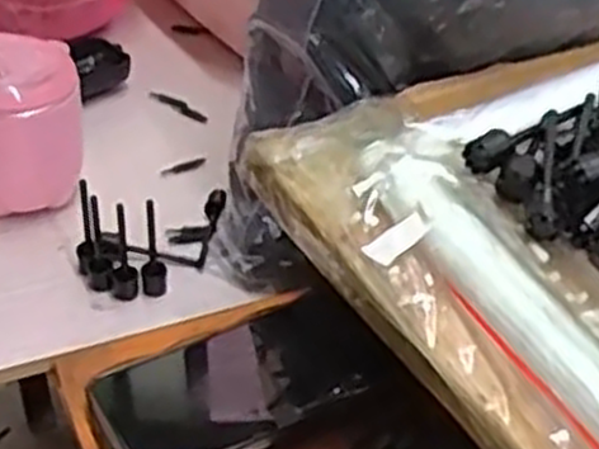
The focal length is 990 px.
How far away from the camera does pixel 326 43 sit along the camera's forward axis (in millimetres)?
497

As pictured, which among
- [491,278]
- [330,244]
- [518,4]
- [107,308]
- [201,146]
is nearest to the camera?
[491,278]

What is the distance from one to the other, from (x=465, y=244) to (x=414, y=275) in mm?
21

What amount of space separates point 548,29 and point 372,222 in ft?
0.56

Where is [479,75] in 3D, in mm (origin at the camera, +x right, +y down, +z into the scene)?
(86, -72, 488)

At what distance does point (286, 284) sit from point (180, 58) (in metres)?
0.25

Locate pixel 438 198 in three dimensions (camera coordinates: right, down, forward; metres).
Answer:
(0.052, -0.010, 0.384)

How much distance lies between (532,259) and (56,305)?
289 mm

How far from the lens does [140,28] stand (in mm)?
778

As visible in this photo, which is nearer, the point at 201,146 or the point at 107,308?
the point at 107,308

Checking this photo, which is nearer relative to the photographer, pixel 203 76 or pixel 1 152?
pixel 1 152

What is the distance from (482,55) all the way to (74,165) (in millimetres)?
250

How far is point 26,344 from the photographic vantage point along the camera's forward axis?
20.66 inches

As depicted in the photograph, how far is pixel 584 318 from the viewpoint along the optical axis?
343mm

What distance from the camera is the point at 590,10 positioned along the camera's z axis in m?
0.50

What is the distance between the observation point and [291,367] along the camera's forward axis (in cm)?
66.4

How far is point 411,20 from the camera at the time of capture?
0.48 metres

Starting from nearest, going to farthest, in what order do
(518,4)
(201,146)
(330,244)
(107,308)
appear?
(330,244) < (518,4) < (107,308) < (201,146)

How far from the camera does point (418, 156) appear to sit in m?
0.40

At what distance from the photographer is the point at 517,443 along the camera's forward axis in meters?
0.32

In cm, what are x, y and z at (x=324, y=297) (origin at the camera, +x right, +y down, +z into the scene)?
(1.5, 4.7, 64.0)

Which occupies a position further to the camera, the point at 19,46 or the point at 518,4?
the point at 19,46

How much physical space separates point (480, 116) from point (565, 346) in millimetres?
131
